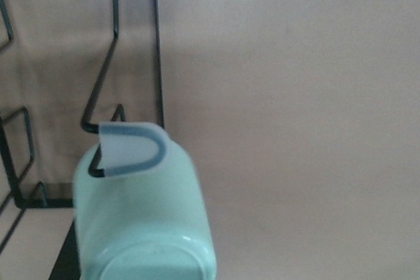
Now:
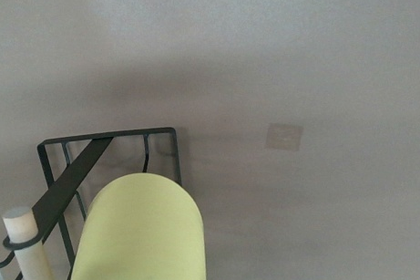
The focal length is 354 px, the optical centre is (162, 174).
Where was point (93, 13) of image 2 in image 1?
out of view
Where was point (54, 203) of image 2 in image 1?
moved
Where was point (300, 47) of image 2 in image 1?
out of view
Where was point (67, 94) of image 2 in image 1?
out of view
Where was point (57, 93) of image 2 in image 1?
out of view
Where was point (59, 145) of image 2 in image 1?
out of view
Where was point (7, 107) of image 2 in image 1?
out of view
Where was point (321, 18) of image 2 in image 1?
out of view
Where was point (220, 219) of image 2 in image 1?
[197, 46]
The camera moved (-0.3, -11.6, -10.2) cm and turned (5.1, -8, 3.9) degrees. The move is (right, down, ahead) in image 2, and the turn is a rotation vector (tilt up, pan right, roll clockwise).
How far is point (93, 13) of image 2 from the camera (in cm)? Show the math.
Match in image 1: out of view, so can't triangulate
Depth ≈ 28.9 cm
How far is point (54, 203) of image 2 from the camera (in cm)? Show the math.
Match in image 1: it moved, so can't triangulate
Depth ≈ 20.6 cm
